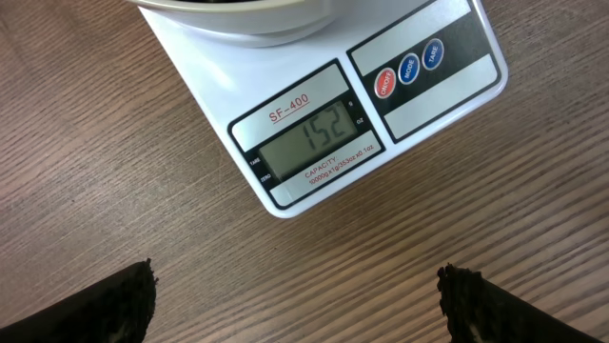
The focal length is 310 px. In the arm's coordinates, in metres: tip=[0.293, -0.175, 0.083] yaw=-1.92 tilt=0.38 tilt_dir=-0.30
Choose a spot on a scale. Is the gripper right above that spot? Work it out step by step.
Scale: pixel (418, 113)
Going straight down, the gripper lands at: (307, 215)
Error right in the picture ~ 0.060 m
Error up in the picture ~ 0.060 m
Picture right, in the arm's axes = (cos(yaw), sin(yaw)) = (cos(-1.92), sin(-1.92)) = (-0.342, -0.940)
Picture up, in the arm's axes = (-sin(yaw), cos(yaw)) = (0.940, -0.342)
Move = error right * picture right + error up * picture up = 0.060 * (-0.342, -0.940) + 0.060 * (0.940, -0.342) = (0.036, -0.077) m
New position = tip + move = (0.293, -0.175) + (0.036, -0.077) = (0.329, -0.252) m
Distance to move = sqrt(0.036**2 + (-0.077)**2) = 0.085 m
Lined up (within 0.02 m)? 0.085 >= 0.02, so no
